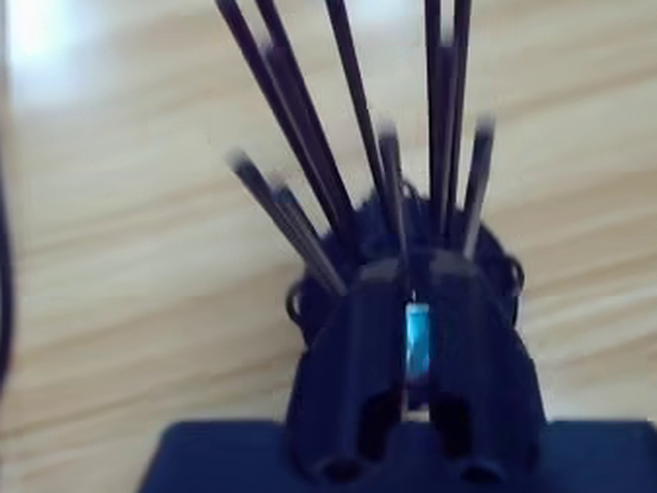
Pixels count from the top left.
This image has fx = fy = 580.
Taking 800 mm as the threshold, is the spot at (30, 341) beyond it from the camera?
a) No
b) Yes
a
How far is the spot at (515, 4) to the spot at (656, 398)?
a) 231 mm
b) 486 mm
a
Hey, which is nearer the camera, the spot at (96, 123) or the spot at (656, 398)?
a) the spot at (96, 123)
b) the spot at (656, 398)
b
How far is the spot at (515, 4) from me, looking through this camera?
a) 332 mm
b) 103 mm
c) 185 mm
a
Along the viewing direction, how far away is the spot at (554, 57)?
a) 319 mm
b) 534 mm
a
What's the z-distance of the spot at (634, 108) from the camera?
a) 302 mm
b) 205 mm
a
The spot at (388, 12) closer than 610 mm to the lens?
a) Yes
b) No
a
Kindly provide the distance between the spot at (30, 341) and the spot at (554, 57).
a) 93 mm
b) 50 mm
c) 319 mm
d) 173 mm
c
